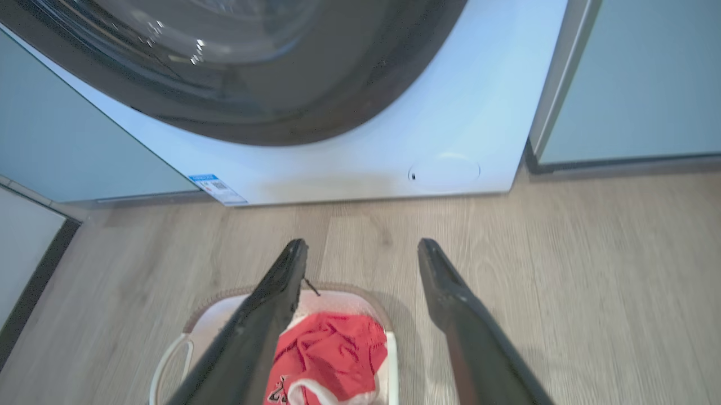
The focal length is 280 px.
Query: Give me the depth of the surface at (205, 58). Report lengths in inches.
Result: 12.1 inches
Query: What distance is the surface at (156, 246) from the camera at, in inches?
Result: 27.0 inches
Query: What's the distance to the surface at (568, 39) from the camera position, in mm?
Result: 264 millimetres
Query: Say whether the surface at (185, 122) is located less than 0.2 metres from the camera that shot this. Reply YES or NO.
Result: NO
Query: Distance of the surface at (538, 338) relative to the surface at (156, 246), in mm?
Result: 823 millimetres
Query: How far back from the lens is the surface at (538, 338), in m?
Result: 0.387 metres
